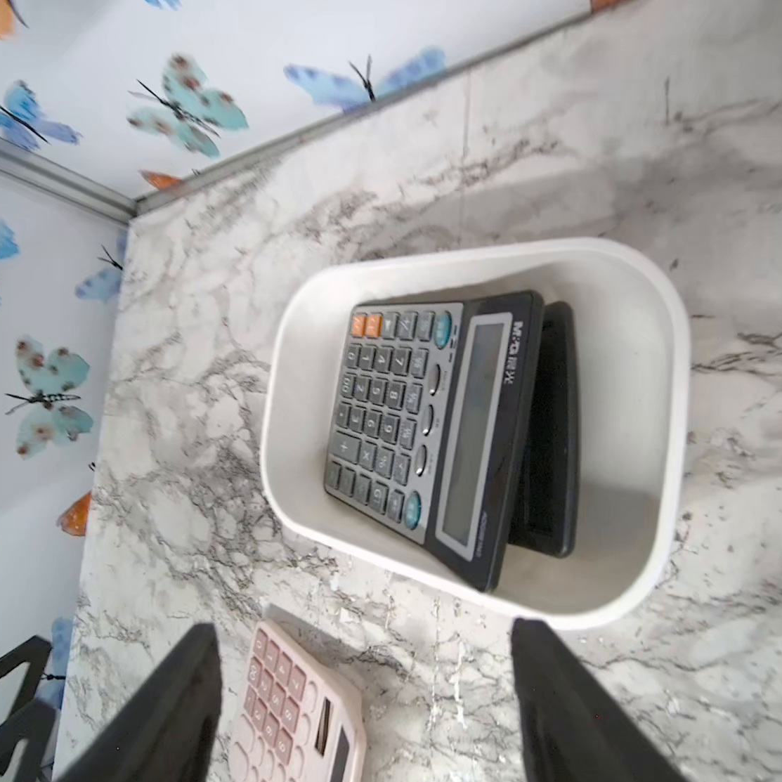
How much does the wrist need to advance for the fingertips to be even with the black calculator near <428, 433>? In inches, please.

6.0 inches

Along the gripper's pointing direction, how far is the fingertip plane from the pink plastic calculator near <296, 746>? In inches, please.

4.9 inches

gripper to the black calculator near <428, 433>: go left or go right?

right

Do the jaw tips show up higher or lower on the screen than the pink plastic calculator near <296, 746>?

higher

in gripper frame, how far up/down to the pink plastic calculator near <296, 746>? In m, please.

down: 0.265 metres

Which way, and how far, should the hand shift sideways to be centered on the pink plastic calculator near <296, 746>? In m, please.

left: 0.040 metres

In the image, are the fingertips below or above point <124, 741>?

above

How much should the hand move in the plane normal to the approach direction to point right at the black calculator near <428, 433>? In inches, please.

right: 1.5 inches; down: 1.8 inches

